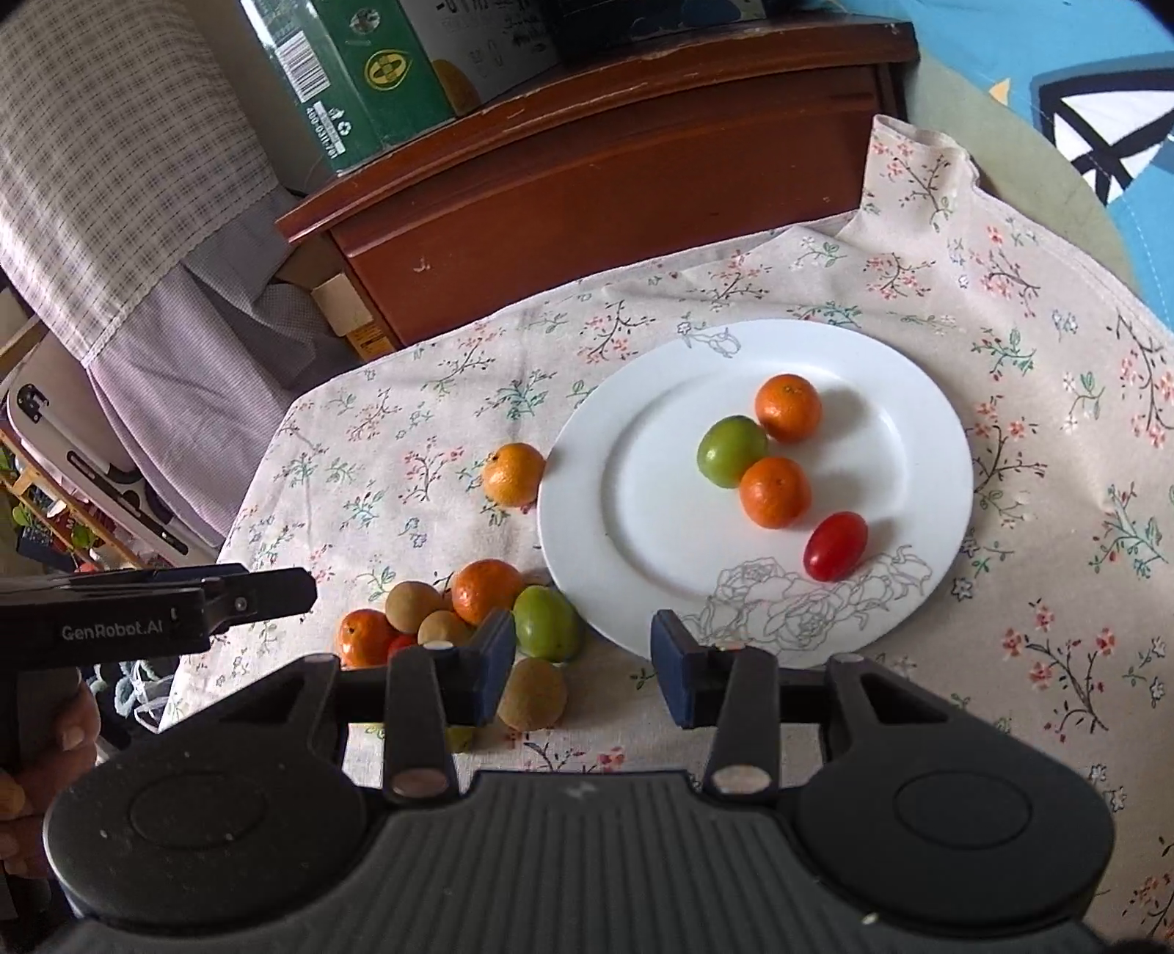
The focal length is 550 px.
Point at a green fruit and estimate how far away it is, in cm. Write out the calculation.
Position in the image: (729, 450)
Endpoints: (704, 477), (754, 423)
Apparent size = sqrt((754 - 704)^2 + (477 - 423)^2) = 74 px
Real size: about 3.2 cm
Depth = focal length * real size / apparent size = 550 * 3.2 / 74 = 23.8 cm
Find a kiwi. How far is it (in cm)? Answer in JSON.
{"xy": [531, 694], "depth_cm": 19.7}
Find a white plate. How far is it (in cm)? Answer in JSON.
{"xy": [932, 410], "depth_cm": 21.4}
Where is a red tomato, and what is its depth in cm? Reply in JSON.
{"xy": [835, 545], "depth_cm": 18.9}
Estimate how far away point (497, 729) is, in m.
0.212
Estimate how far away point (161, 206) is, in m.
0.413
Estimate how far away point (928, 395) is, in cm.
21.8
